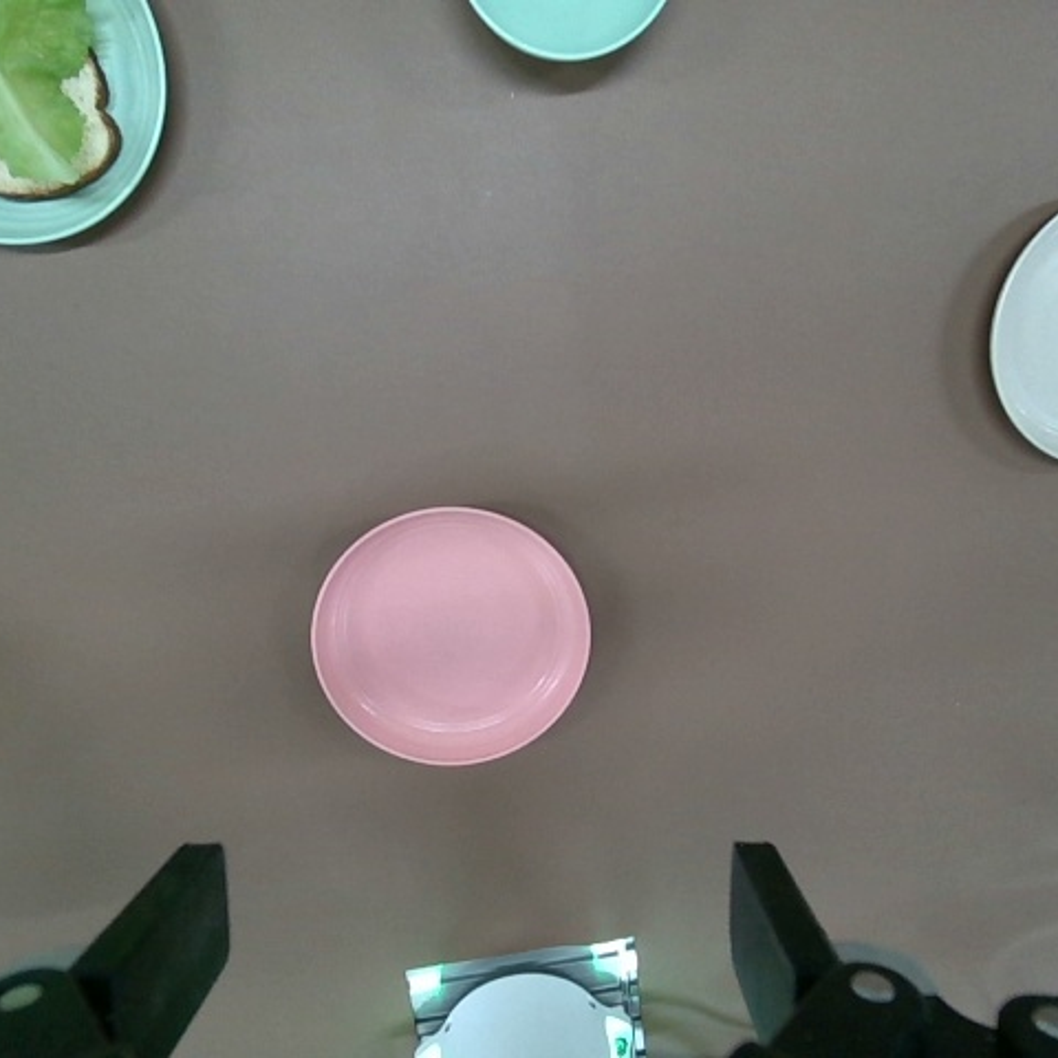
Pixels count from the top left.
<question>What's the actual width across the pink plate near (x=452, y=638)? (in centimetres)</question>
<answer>Approximately 19.7 centimetres.</answer>
